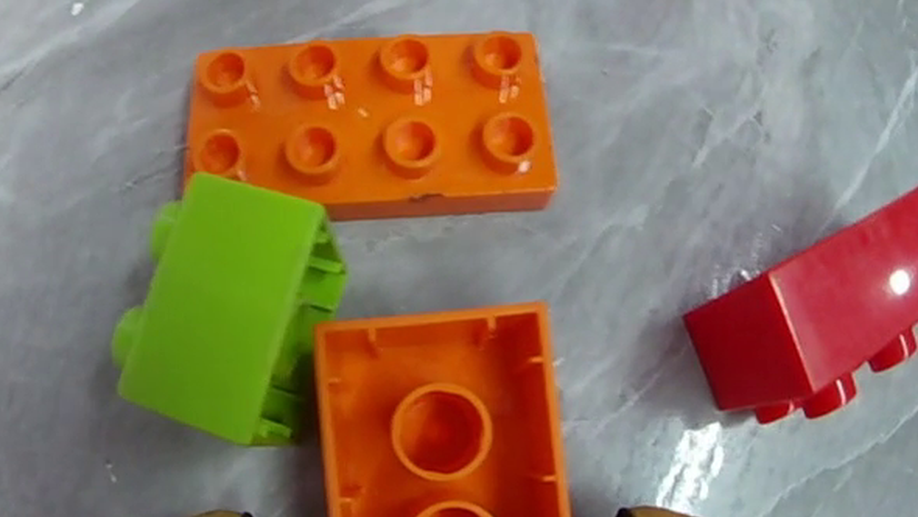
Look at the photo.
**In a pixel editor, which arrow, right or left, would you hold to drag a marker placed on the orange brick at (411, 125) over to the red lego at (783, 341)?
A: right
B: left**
A

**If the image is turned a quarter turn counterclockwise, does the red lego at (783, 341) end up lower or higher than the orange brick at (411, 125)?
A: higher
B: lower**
A

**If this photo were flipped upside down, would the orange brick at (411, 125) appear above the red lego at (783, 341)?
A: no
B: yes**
A

